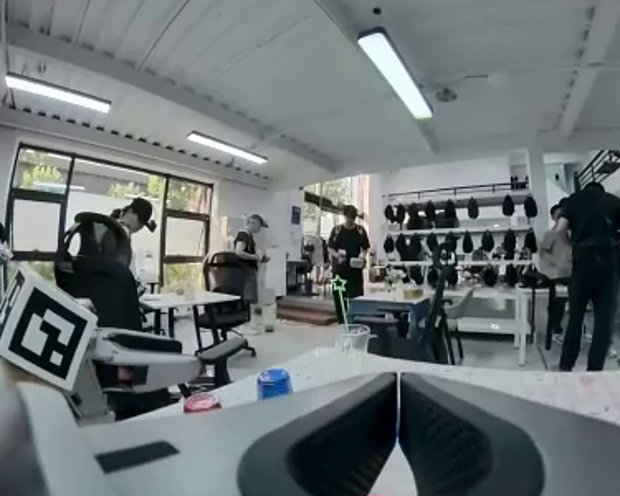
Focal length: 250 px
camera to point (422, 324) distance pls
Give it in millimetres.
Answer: About 2058 millimetres.
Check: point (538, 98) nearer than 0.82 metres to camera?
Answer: No.
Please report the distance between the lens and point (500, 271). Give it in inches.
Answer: About 92 inches.
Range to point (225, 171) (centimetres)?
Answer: About 492 centimetres.
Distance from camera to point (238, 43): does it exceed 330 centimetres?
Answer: No.
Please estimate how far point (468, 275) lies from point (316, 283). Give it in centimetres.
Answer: About 308 centimetres.
